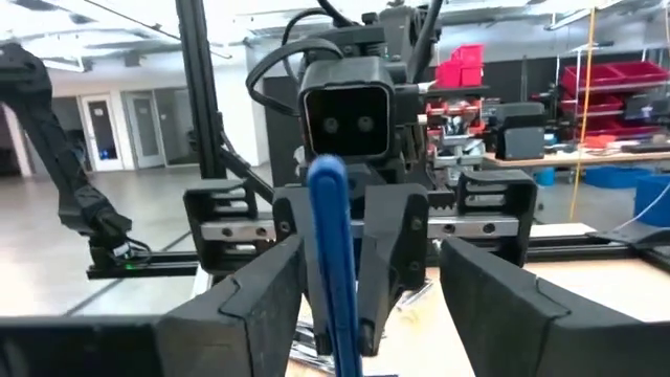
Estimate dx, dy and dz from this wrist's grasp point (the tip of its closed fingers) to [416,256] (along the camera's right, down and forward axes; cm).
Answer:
(2.8, 1.4, 5.6)

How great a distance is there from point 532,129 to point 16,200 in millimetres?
6561

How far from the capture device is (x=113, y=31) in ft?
14.90

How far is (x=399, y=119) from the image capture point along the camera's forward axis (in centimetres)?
18.2

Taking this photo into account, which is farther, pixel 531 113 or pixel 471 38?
pixel 471 38

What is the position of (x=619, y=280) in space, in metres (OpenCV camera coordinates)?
(0.429, 0.137, 0.508)

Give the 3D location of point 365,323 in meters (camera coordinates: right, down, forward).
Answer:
(0.010, 0.046, 0.116)

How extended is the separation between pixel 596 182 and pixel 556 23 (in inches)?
89.71

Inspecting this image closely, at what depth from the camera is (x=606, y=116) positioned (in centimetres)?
353.6

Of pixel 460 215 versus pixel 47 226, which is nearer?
pixel 460 215

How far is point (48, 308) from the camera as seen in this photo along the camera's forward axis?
219.8cm

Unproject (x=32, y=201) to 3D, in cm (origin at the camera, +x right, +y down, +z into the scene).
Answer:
(-435.9, 16.6, 479.5)

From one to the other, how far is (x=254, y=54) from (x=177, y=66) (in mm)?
1138

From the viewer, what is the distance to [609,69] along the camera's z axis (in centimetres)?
358.0

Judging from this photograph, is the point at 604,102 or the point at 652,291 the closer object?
the point at 652,291

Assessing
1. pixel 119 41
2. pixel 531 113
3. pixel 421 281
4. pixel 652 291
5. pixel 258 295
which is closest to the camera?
pixel 258 295

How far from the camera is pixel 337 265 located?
8.8cm

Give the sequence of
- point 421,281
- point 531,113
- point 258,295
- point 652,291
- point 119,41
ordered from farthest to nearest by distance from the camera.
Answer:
point 119,41, point 531,113, point 652,291, point 421,281, point 258,295

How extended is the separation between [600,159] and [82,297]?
3.41 m

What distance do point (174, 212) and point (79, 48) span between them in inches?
110.91

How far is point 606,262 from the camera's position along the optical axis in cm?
56.3

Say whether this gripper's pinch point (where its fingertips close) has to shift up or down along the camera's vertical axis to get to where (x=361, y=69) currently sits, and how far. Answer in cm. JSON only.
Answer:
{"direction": "up", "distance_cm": 8.2}

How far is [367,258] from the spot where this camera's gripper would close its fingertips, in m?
0.03

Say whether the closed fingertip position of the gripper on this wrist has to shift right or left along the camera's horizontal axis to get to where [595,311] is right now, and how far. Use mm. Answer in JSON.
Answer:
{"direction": "right", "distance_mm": 35}

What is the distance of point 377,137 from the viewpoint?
0.18 metres

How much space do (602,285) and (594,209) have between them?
10.500 feet

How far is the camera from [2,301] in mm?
2321
